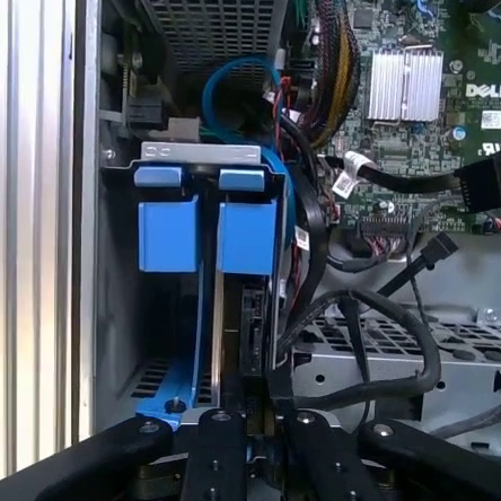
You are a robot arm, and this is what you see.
The depth of the green motherboard is 28.3 centimetres.
In reality, the finned silver heatsink located at x=405, y=82 is 4.3 centimetres wide.
The range from the camera to the finned silver heatsink located at x=405, y=82 is 27.8 centimetres.
The vector from the green motherboard located at x=485, y=115 to the finned silver heatsink located at x=405, y=82 has a length of 5.7 centimetres.
